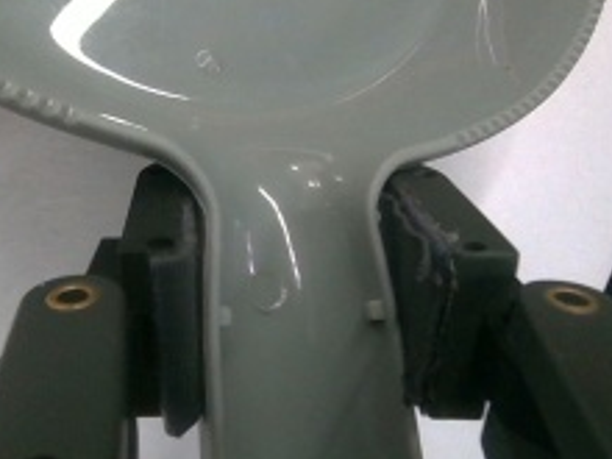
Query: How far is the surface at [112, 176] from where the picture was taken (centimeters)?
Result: 16.8
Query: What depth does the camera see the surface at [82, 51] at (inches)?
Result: 4.2
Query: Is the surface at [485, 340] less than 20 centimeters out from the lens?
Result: yes
